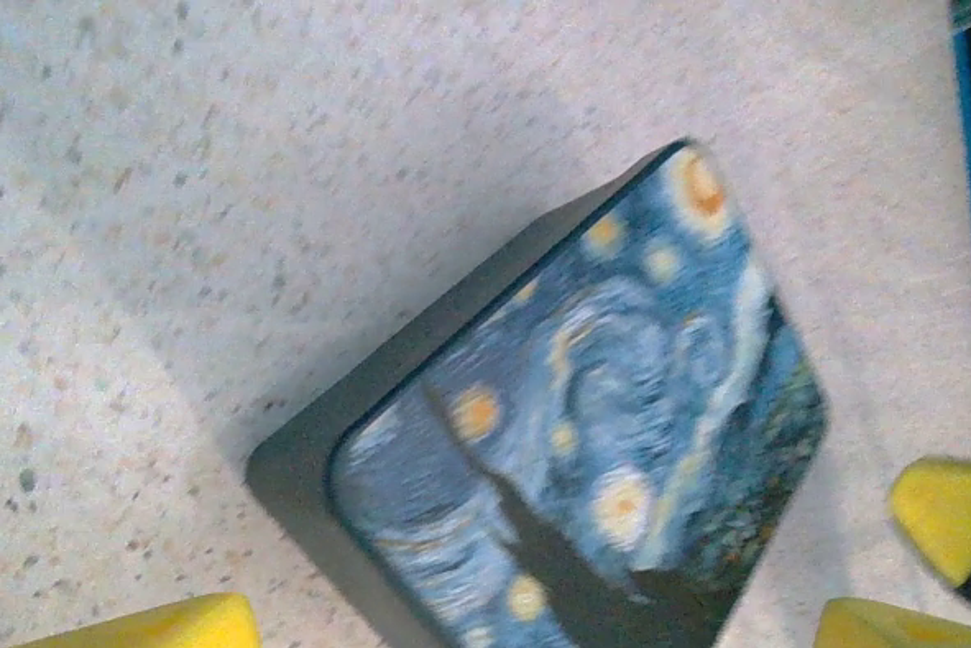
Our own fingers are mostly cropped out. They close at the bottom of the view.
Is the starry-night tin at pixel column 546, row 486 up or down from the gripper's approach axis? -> Down.
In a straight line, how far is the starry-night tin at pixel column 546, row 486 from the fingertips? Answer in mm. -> About 70 mm.
